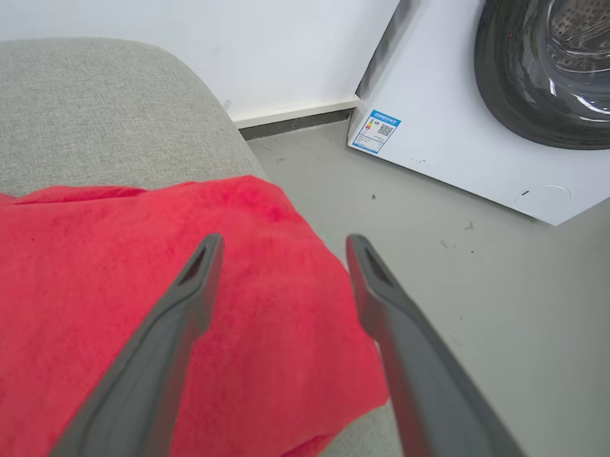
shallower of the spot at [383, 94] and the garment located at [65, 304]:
the garment located at [65, 304]
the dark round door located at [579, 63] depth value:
22.4 inches
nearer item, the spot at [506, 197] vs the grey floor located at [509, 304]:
the grey floor located at [509, 304]
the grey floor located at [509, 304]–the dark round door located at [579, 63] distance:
20.9 inches
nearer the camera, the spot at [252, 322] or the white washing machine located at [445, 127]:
the spot at [252, 322]
